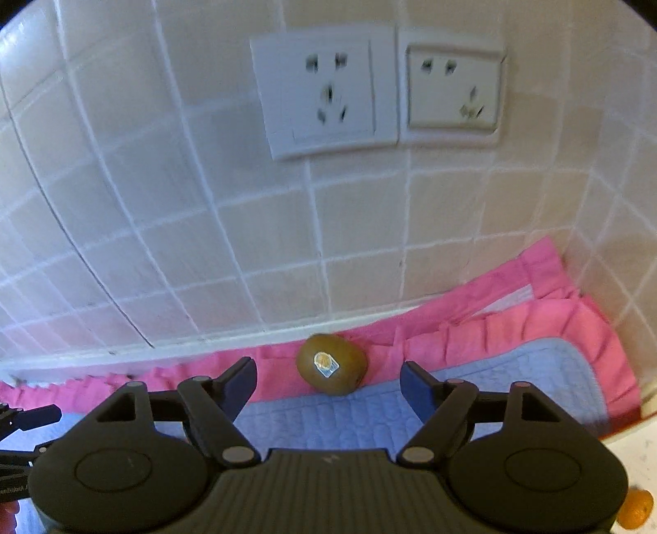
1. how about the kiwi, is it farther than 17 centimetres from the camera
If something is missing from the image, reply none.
Yep
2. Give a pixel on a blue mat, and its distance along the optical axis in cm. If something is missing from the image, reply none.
(546, 369), 25.5 centimetres
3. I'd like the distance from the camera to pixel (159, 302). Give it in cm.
27.5
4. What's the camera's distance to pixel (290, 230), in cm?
23.8
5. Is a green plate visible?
Nope
